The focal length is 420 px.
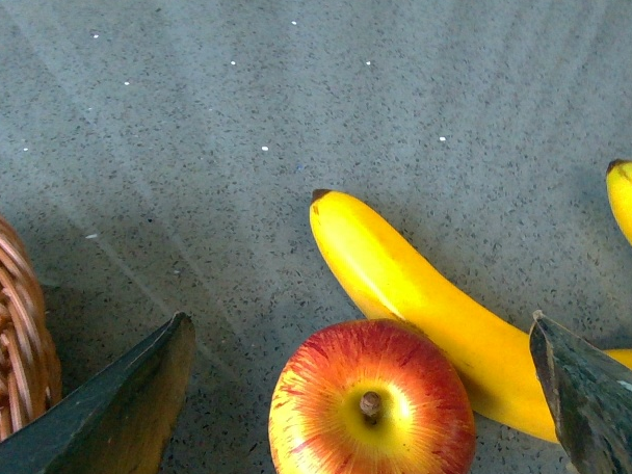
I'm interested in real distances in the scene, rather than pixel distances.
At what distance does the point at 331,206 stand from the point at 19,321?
0.453 feet

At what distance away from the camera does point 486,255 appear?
229 mm

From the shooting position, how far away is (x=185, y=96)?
11.97 inches

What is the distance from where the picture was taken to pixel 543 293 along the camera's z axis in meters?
0.216

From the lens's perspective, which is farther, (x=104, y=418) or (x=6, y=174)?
(x=6, y=174)

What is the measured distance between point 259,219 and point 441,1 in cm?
26.4

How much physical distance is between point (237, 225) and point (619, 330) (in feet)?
0.686

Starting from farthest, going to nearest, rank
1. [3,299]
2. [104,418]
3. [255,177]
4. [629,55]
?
1. [629,55]
2. [255,177]
3. [3,299]
4. [104,418]

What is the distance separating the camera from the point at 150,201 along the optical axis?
0.255m

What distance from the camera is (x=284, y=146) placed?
275 millimetres

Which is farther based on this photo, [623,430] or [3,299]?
[3,299]

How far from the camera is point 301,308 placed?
0.216 metres

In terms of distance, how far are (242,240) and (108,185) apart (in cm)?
9.9

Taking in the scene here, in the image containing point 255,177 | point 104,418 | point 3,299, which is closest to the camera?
point 104,418

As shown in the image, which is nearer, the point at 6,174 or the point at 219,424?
the point at 219,424

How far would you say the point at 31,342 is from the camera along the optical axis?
135 mm

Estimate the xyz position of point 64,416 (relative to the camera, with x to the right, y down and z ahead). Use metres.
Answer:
(-0.040, 0.029, 0.066)

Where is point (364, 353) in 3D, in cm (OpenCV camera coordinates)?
(1.6, 3.9, 13.9)

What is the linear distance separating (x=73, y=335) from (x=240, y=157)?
0.460 ft

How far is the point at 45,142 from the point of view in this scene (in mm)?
285

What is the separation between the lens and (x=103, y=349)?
208mm

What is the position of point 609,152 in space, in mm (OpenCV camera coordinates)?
(189, -55, 264)

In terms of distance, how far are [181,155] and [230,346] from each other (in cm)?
13.6
